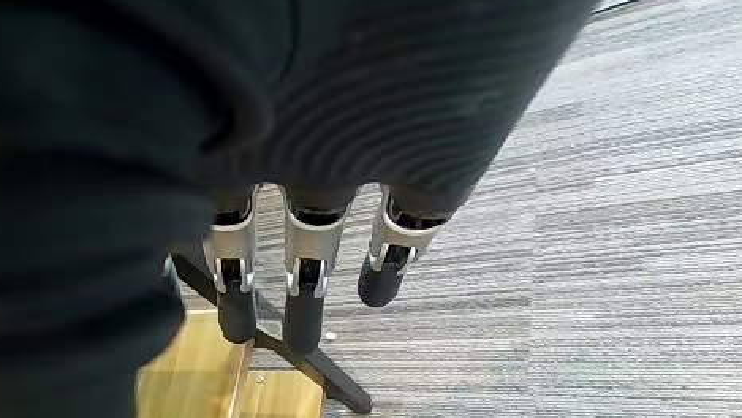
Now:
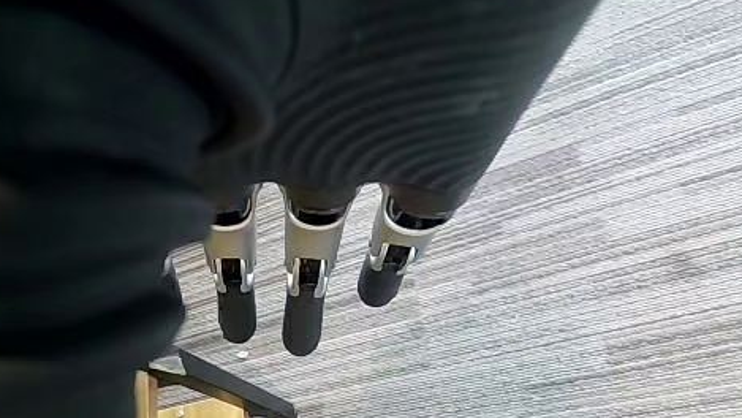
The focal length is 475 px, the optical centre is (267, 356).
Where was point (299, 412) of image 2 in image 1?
[375, 405]
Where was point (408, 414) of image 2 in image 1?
out of view
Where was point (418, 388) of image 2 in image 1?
[507, 411]
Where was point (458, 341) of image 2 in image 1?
[563, 372]
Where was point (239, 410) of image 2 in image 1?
[319, 389]
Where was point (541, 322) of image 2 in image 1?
[664, 373]
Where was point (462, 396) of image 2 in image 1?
out of view
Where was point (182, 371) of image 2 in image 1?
[280, 337]
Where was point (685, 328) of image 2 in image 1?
out of view
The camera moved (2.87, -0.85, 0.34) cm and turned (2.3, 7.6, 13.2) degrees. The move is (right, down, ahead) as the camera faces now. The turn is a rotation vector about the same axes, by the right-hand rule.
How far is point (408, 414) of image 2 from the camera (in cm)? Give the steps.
Match in image 1: out of view, so can't triangulate
Depth ≈ 56.7 cm
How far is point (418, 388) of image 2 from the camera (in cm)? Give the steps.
Match in image 1: (507, 411)
Lens distortion: small
Without the rotation = (507, 411) rotated by (-2.3, -7.6, -13.2) degrees = (441, 380)
Disparity in x = 441 − 418 = 23 px
Pixels from centre = 441 − 267 = 174 px
Depth = (focal length × move right − pixels from centre × move ahead) ÷ disparity = (475 × 2.87 − 174 × 0.34) ÷ 23 = (1363.25 − 59.16) ÷ 23 = 1304.09 ÷ 23 = 56.7 cm
